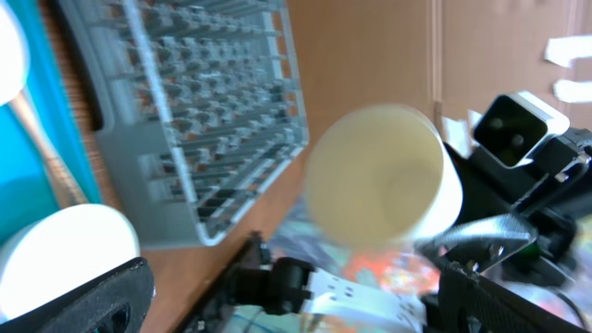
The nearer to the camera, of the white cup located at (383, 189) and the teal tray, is the white cup.
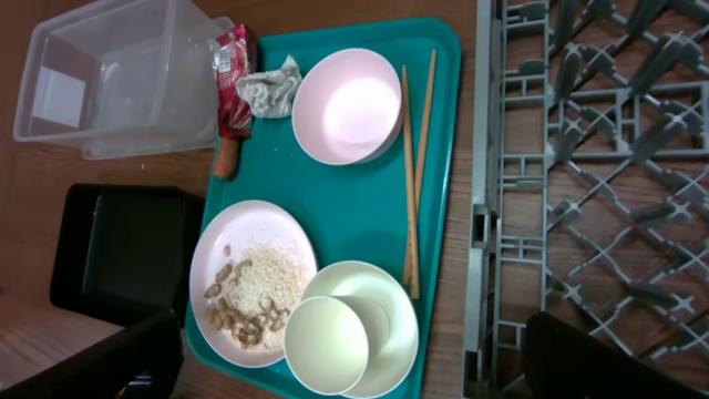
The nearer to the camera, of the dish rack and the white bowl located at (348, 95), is the dish rack.
